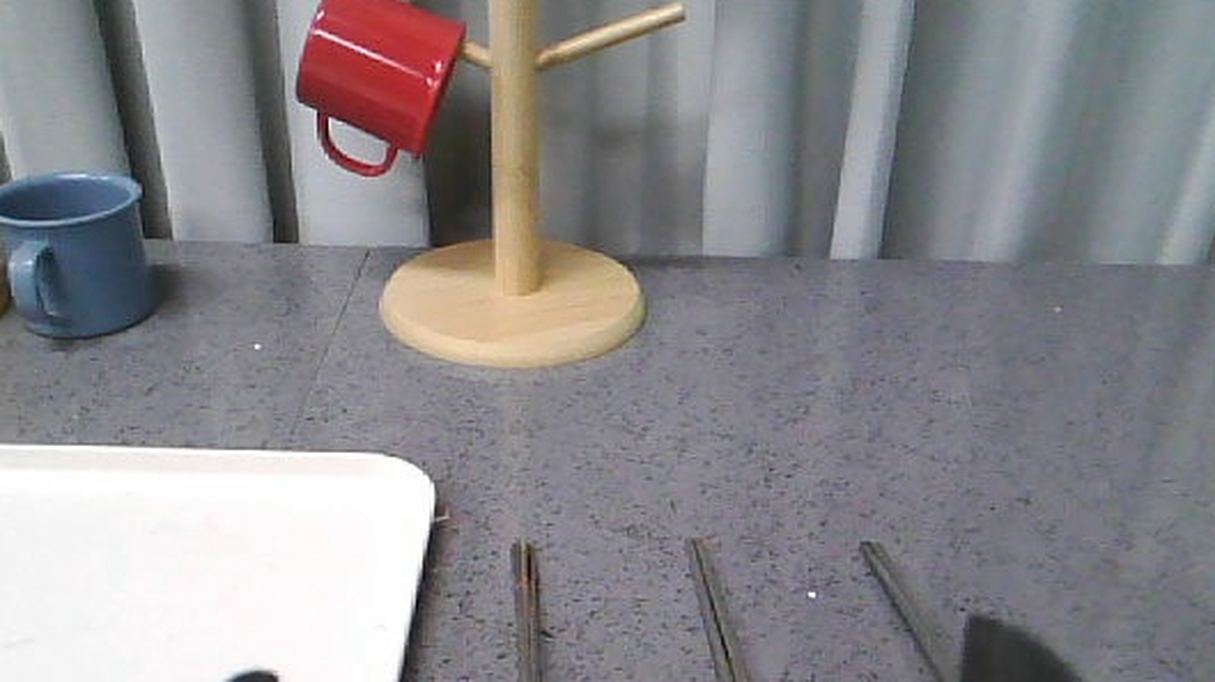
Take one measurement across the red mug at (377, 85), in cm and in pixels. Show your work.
Physical span ~ 6.8 cm
Edge pixels: (301, 57), (437, 107)
Apparent span = sqrt((437 - 301)**2 + (107 - 57)**2) = 145 px
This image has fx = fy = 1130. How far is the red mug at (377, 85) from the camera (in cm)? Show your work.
Depth = focal length * physical span / apparent span = 1130 * 6.8 / 145 = 53.0 cm
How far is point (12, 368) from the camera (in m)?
0.568
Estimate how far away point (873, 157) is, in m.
0.690
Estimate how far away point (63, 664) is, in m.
0.396
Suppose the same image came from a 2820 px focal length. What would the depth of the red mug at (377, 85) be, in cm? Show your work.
Depth = focal length * physical span / apparent span = 2820 * 6.8 / 145 = 132.2 cm
